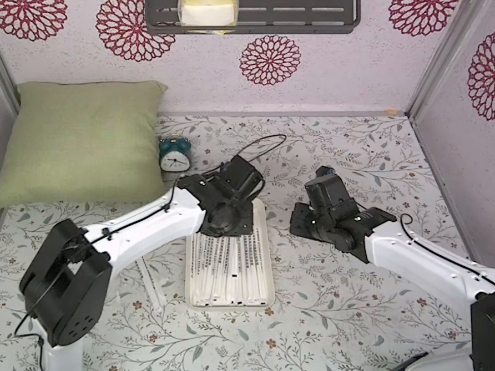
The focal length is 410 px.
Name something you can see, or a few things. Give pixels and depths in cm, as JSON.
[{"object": "yellow sponge pack", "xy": [206, 6], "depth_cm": 92.3}]
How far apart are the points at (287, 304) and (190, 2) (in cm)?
69.5
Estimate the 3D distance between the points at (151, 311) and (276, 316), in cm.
26.2
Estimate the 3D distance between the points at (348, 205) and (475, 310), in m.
0.266
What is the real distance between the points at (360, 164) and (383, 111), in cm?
24.9
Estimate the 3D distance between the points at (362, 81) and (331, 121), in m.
0.146
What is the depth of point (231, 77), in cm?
119.5
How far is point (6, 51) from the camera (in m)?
1.104
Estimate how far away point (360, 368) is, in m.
0.803
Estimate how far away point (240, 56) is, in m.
1.144
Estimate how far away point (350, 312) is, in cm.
87.2
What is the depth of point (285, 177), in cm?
109.6
